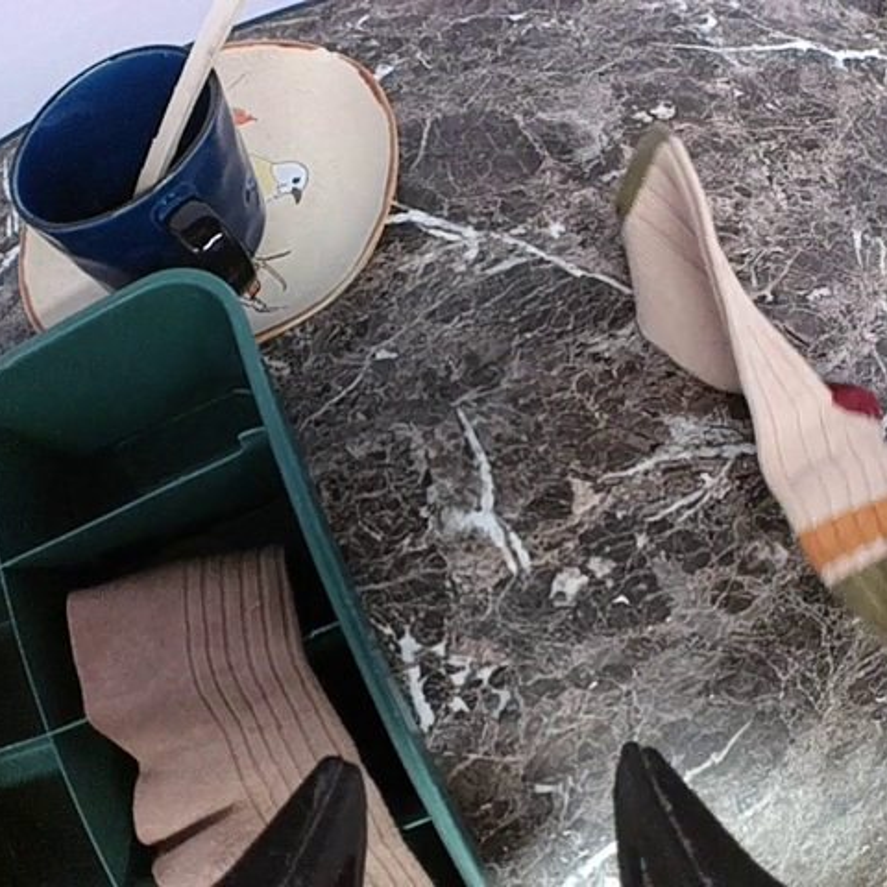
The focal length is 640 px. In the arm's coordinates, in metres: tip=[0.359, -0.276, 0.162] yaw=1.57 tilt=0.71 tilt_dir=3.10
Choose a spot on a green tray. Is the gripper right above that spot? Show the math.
Green tray: at (124, 442)
Where the gripper would land: (470, 692)
Error right in the picture ≈ -0.151 m
Error up in the picture ≈ 0.100 m
Picture right, in the arm's axes = (cos(yaw), sin(yaw)) = (cos(1.57), sin(1.57)) = (0.001, 1.000)
Picture up, in the arm's axes = (-sin(yaw), cos(yaw)) = (-1.000, 0.001)
Move = error right × picture right + error up × picture up = -0.151 × (0.001, 1.000) + 0.100 × (-1.000, 0.001) = (-0.100, -0.151) m
Target = tip + move = (0.359, -0.276) + (-0.100, -0.151) = (0.259, -0.427) m
Distance to move = √((-0.100)² + (-0.151)²) = 0.181 m
Lined up (within 0.02 m)? 0.181 ≥ 0.02, so no
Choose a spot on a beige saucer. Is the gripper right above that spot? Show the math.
Beige saucer: at (313, 115)
Where the gripper would land: (470, 692)
Error right in the picture ≈ -0.077 m
Error up in the picture ≈ 0.265 m
Picture right, in the arm's axes = (cos(yaw), sin(yaw)) = (cos(1.57), sin(1.57)) = (0.001, 1.000)
Picture up, in the arm's axes = (-sin(yaw), cos(yaw)) = (-1.000, 0.001)
Move = error right × picture right + error up × picture up = -0.077 × (0.001, 1.000) + 0.265 × (-1.000, 0.001) = (-0.265, -0.077) m
Target = tip + move = (0.359, -0.276) + (-0.265, -0.077) = (0.094, -0.353) m
Distance to move = √((-0.265)² + (-0.077)²) = 0.276 m
Lined up (within 0.02 m)? 0.276 ≥ 0.02, so no
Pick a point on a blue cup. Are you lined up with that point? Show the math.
Blue cup: at (82, 148)
Where the gripper would land: (470, 692)
Error right in the picture ≈ -0.163 m
Error up in the picture ≈ 0.207 m
Picture right, in the arm's axes = (cos(yaw), sin(yaw)) = (cos(1.57), sin(1.57)) = (0.001, 1.000)
Picture up, in the arm's axes = (-sin(yaw), cos(yaw)) = (-1.000, 0.001)
Move = error right × picture right + error up × picture up = -0.163 × (0.001, 1.000) + 0.207 × (-1.000, 0.001) = (-0.207, -0.163) m
Target = tip + move = (0.359, -0.276) + (-0.207, -0.163) = (0.152, -0.439) m
Distance to move = √((-0.207)² + (-0.163)²) = 0.263 m
Lined up (within 0.02 m)? 0.263 ≥ 0.02, so no
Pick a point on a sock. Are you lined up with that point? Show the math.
Sock: at (850, 494)
Where the gripper would land: (470, 692)
Error right in the picture ≈ 0.147 m
Error up in the picture ≈ 0.067 m
Picture right, in the arm's axes = (cos(yaw), sin(yaw)) = (cos(1.57), sin(1.57)) = (0.001, 1.000)
Picture up, in the arm's axes = (-sin(yaw), cos(yaw)) = (-1.000, 0.001)
Move = error right × picture right + error up × picture up = 0.147 × (0.001, 1.000) + 0.067 × (-1.000, 0.001) = (-0.067, 0.147) m
Target = tip + move = (0.359, -0.276) + (-0.067, 0.147) = (0.292, -0.129) m
Distance to move = √((-0.067)² + 0.147²) = 0.162 m
Lined up (within 0.02 m)? 0.162 ≥ 0.02, so no
